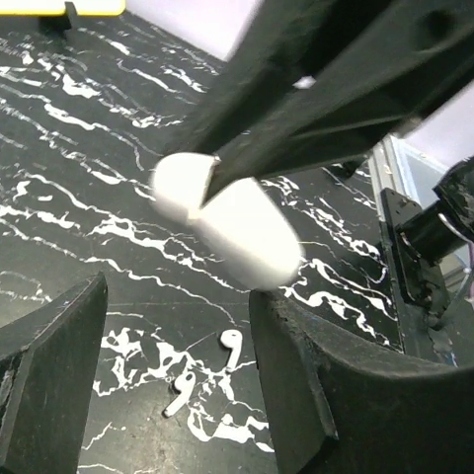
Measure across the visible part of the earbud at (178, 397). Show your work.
Physical size ≈ 3.2 cm
Opposite edges: (173, 415), (188, 371)
Apparent size = √((188 − 173)² + (415 − 371)²) = 46 px
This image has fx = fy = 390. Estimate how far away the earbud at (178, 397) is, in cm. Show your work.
Depth = focal length × physical size / apparent size = 390 × 3.2 / 46 = 27.1 cm
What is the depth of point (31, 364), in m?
0.079
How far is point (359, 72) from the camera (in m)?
0.104
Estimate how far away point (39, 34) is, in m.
0.455
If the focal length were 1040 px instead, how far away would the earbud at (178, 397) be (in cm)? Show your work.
Depth = focal length × physical size / apparent size = 1040 × 3.2 / 46 = 72.3 cm
